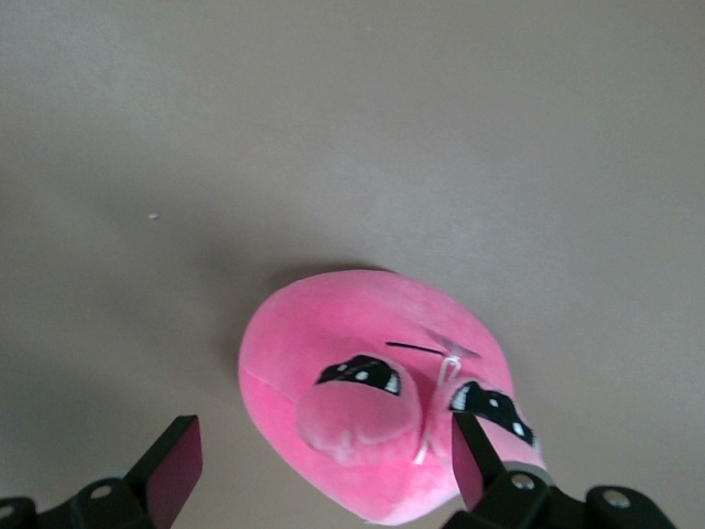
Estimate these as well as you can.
fingertip approach distance the toy at <360, 360> (m): 0.042
the toy at <360, 360> left/right from fingers (m; use signs: + is right): 0.014
vertical TCP jog to the toy at <360, 360> in wrist frame (m; positive means down): -0.010
